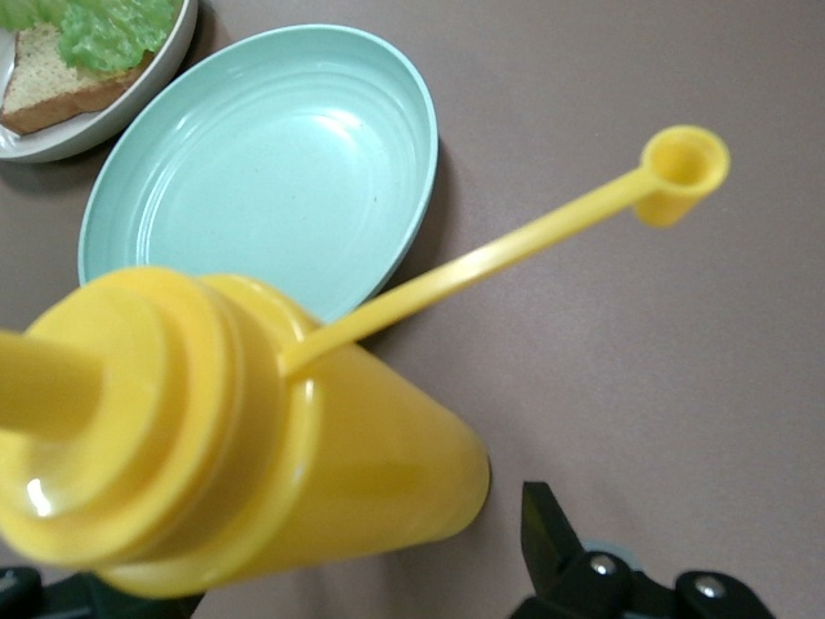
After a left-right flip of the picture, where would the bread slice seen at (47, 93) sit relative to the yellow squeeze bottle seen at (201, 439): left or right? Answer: right
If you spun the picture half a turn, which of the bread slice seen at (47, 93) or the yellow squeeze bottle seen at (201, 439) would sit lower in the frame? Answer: the bread slice
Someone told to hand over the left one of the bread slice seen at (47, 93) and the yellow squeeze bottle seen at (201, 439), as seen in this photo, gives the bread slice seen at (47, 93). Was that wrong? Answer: no
